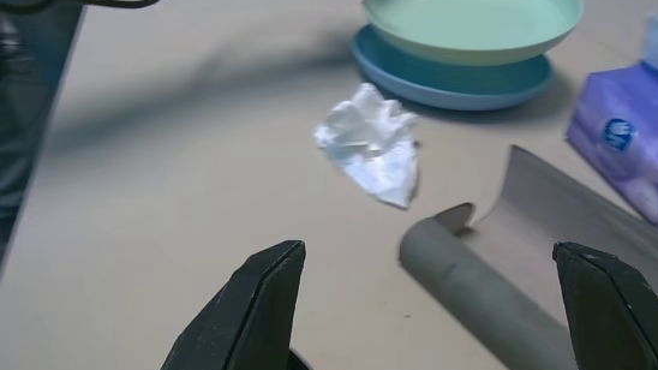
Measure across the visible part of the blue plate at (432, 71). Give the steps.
Real size ≈ 15.9 cm
Edge pixels: (355, 58), (541, 90)
Size in the image = √((541 - 355)² + (90 - 58)²) = 189 px
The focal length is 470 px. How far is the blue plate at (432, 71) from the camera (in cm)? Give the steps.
Distance from the camera = focal length × real size / size in the image = 470 × 15.9 / 189 = 39.5 cm
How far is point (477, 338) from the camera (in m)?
0.226
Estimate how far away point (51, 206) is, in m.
0.262
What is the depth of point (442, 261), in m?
0.235
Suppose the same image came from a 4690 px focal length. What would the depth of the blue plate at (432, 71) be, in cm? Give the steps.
Distance from the camera = focal length × real size / size in the image = 4690 × 15.9 / 189 = 394.6 cm
